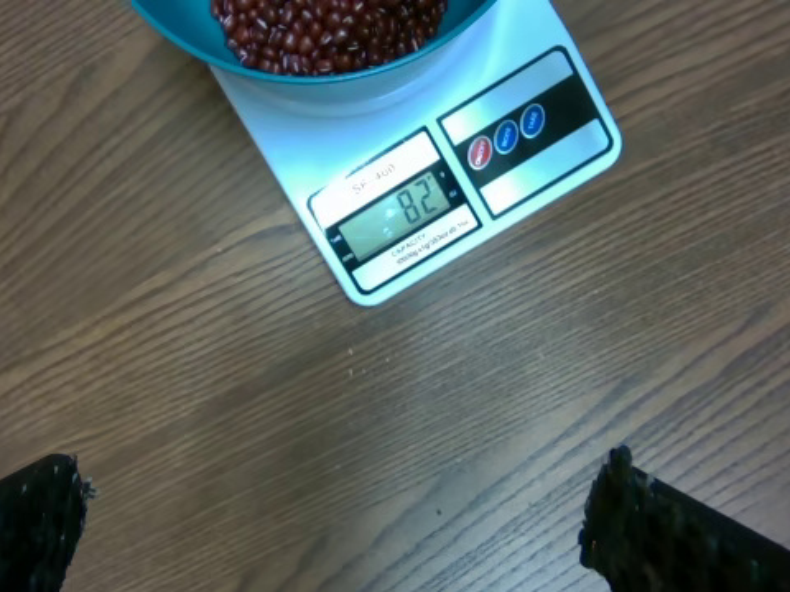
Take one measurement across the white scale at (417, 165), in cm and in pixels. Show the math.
Real size ~ 15.1 cm
Opposite edges: (287, 192), (566, 30)
Size in pixels = sqrt((566 - 287)**2 + (192 - 30)**2) = 323 px
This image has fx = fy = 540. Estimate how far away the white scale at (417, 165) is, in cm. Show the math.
Distance from the camera = focal length * real size / size in pixels = 540 * 15.1 / 323 = 25.2 cm
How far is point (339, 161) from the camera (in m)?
0.26
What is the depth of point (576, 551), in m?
0.28
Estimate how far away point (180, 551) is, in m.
0.29
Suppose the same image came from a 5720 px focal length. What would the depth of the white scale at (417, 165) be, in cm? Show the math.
Distance from the camera = focal length * real size / size in pixels = 5720 * 15.1 / 323 = 267.4 cm
